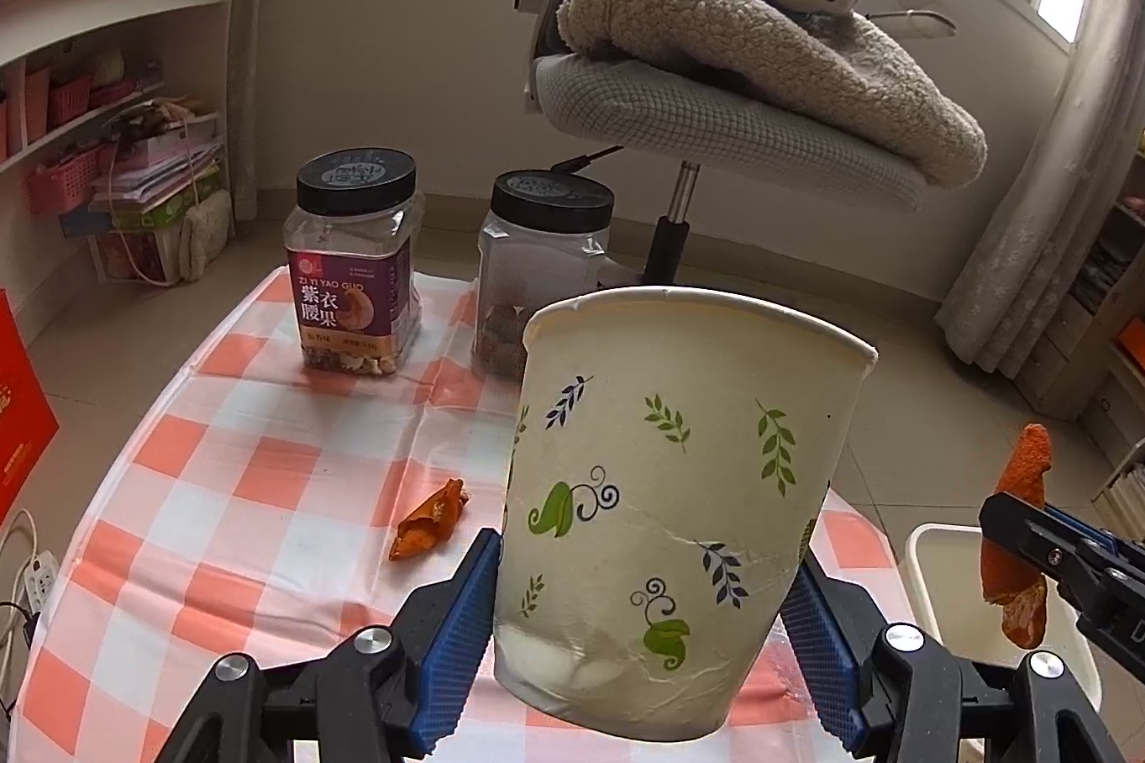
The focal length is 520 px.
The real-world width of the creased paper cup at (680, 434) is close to 2.3 in.
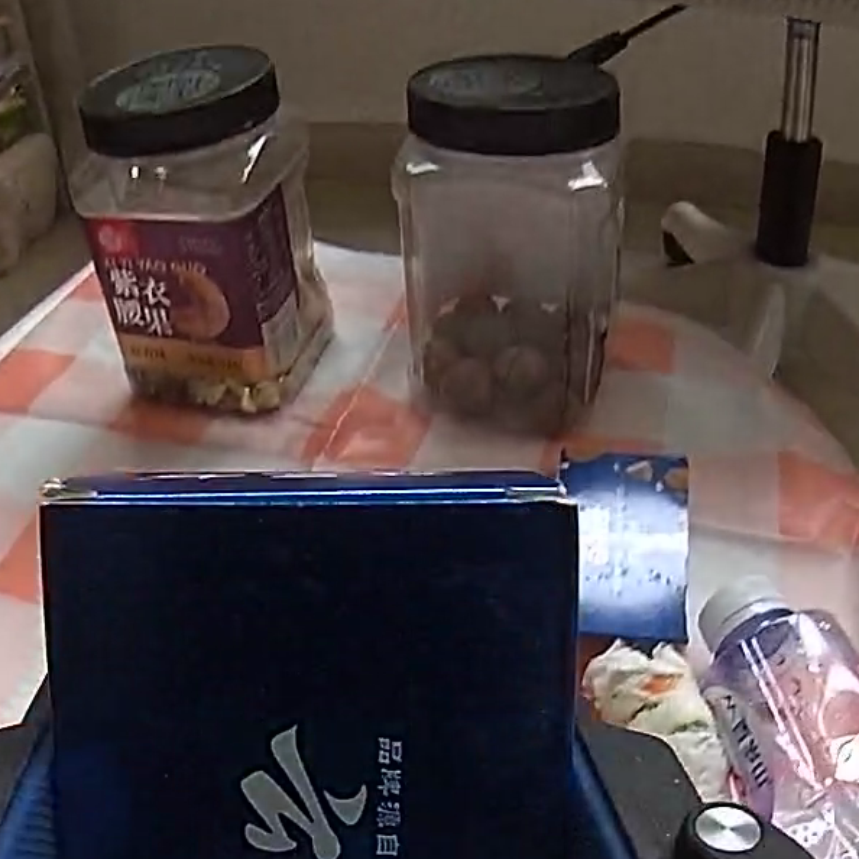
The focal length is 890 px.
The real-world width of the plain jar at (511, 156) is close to 3.7 in.
